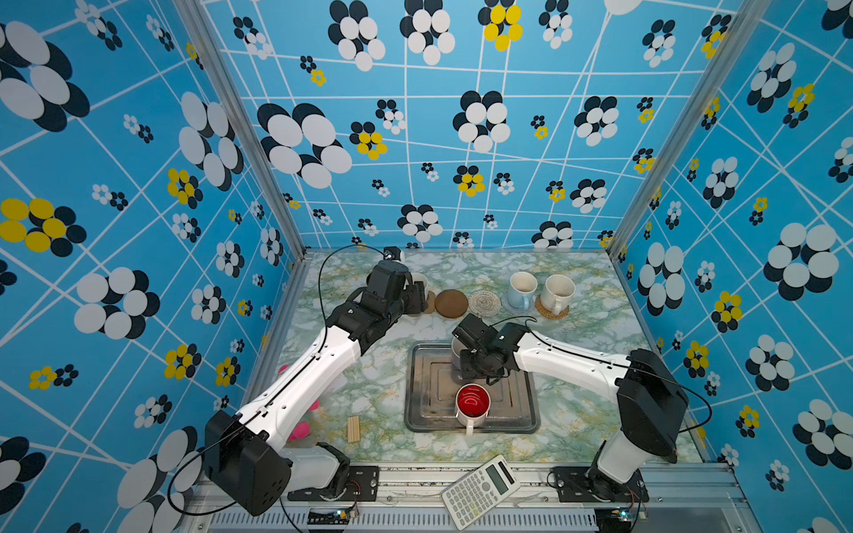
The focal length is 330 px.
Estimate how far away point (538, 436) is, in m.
0.821
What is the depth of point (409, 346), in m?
0.980
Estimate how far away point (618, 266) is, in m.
1.240
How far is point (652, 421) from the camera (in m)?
0.435
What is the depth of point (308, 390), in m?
0.454
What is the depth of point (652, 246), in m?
1.051
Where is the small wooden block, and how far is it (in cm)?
(353, 423), 82.8 cm
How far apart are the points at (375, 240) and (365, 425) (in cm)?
65.9
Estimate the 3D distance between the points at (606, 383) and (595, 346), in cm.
56.3
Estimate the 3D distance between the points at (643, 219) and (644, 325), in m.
0.355
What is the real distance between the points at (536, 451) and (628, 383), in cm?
44.5
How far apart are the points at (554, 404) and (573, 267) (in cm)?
52.2
